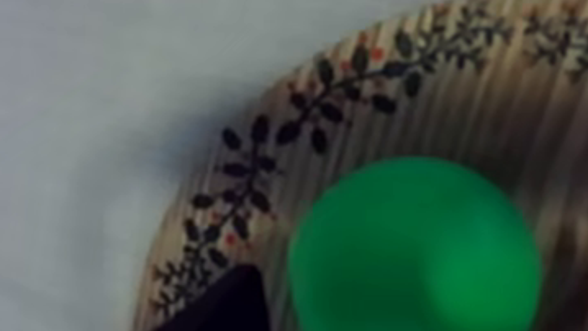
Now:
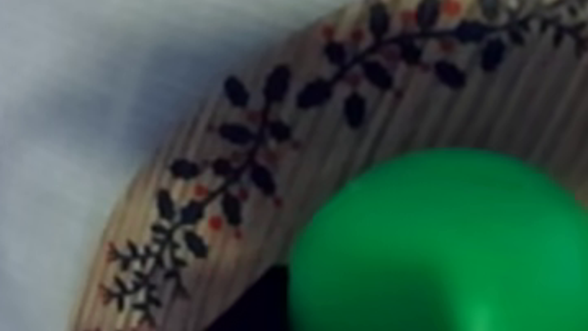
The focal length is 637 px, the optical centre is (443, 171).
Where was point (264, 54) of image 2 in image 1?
[247, 109]
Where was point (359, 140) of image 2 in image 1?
[326, 162]
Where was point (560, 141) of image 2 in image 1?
[476, 142]
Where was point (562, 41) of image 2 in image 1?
[464, 65]
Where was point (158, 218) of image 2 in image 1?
[187, 241]
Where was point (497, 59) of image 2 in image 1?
[416, 87]
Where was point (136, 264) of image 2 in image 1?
[175, 279]
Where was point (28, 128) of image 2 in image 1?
[82, 188]
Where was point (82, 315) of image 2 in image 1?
[138, 325]
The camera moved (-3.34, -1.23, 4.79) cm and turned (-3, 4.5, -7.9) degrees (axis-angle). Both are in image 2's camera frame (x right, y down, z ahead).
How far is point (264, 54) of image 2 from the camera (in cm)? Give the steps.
In image 1: (247, 109)
Lens distortion: too large to triangulate
Depth: about 15.3 cm
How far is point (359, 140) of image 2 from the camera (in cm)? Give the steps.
In image 1: (326, 162)
Lens distortion: small
With the camera's turn undone = (326, 162) rotated by (3, -4.5, 7.9) degrees = (278, 108)
Disparity in x = 278 - 359 = -81 px
Pixels from centre = 278 - 443 = -165 px
Depth = (focal length * move right - pixels from centre * move ahead) / disparity = (637 * (-3.34) - (-165) * 4.79) / (-81) = (-2127.58 - (-790.35)) / (-81) = -1337.23 / (-81) = 16.5 cm
